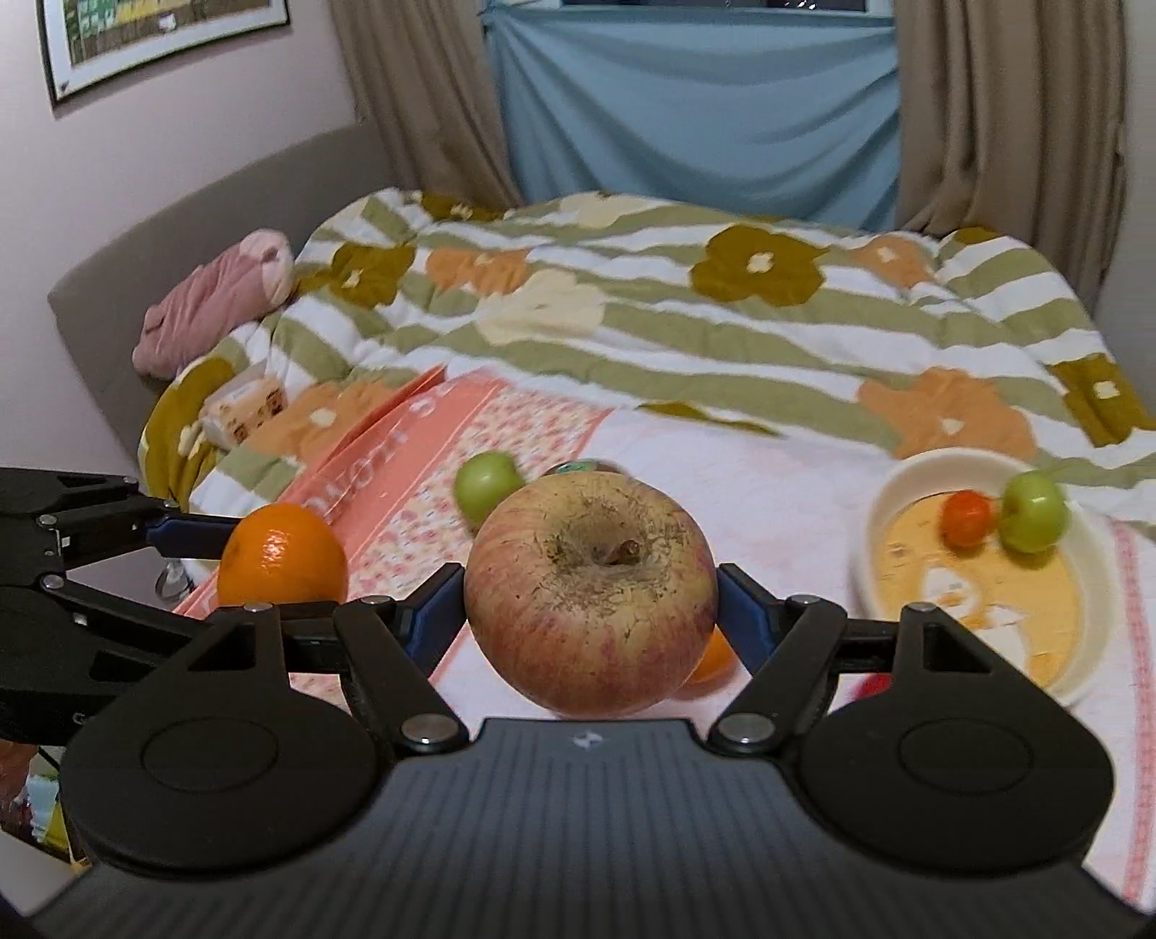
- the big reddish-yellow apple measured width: 2.4 inches
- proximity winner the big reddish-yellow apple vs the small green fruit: The big reddish-yellow apple
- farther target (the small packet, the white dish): The small packet
